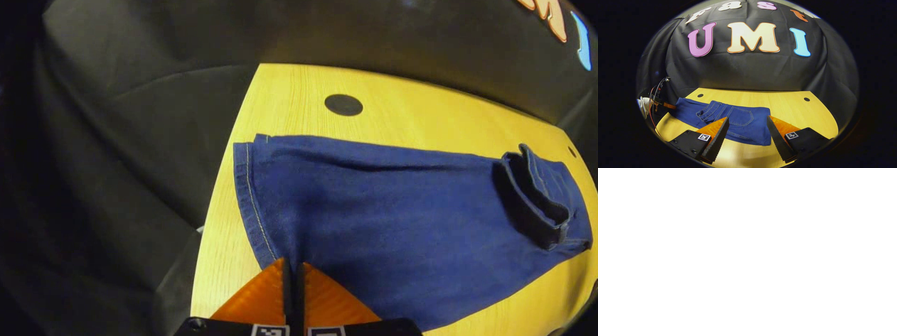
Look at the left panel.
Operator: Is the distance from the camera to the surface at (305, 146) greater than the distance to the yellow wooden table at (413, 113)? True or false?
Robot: False
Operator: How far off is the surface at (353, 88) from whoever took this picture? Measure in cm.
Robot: 33.7 centimetres
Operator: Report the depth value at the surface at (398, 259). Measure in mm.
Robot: 157 millimetres
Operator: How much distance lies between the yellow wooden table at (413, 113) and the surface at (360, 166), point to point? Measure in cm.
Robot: 17.2 centimetres
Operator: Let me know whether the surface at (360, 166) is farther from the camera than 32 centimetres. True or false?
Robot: False
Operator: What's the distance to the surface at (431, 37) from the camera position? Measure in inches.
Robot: 11.0 inches
